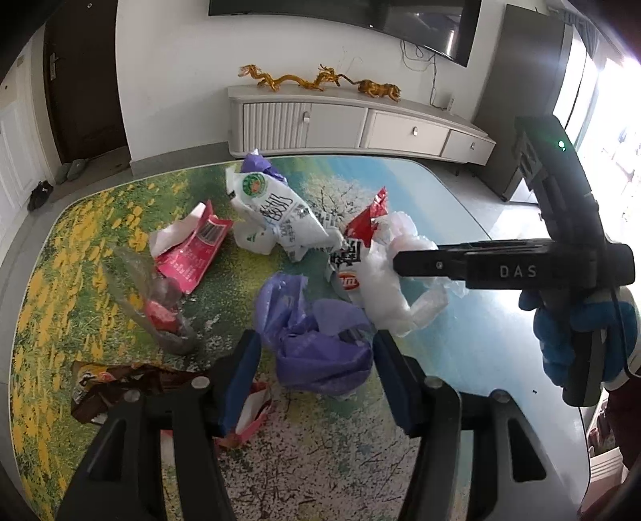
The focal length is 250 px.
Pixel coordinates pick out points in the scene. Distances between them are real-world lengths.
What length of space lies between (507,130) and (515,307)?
190.4 cm

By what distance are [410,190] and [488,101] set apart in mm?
1982

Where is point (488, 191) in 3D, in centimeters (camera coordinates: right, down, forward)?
(132.7, -60.7, 148.8)

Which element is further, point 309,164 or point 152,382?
point 309,164

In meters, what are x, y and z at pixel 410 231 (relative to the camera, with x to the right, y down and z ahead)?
(0.079, -0.032, 0.195)

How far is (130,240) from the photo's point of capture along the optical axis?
188 mm

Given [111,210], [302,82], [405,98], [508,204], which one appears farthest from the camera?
[508,204]

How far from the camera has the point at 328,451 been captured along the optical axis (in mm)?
113

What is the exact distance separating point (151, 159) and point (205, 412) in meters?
1.47

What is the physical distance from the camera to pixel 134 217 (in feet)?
0.68

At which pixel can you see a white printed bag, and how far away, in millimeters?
(277, 217), 167 millimeters

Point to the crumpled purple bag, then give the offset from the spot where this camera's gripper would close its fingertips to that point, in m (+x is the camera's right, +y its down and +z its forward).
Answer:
(317, 341), offset (0.000, -0.003, -0.023)

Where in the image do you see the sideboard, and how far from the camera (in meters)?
(361,124), 1.029 meters

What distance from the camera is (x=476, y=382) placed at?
0.14m

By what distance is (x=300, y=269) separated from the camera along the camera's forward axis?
0.19 meters

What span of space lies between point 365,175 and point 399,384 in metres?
0.28

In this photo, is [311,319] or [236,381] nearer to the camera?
[236,381]

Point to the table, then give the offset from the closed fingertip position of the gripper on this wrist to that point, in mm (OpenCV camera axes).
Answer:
(460, 223), offset (181, -94, 138)

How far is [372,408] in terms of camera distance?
0.433 ft

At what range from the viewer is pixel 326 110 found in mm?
923

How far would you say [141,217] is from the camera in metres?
0.21
